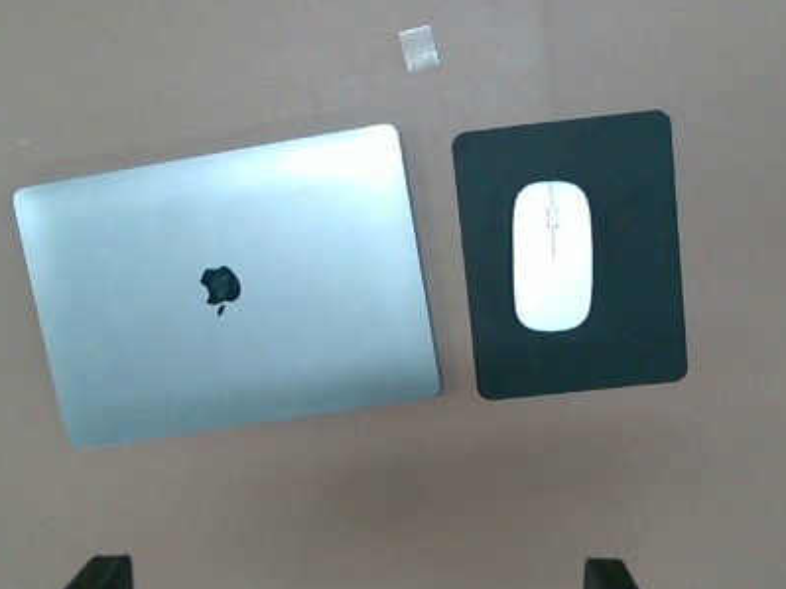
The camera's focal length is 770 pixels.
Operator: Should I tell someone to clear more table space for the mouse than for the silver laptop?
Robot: no
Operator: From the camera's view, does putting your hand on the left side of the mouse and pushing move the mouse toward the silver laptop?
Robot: no
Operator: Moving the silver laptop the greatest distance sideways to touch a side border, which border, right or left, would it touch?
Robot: right
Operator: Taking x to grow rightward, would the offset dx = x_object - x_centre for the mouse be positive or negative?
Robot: positive
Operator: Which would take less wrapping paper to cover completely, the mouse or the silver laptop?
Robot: the mouse
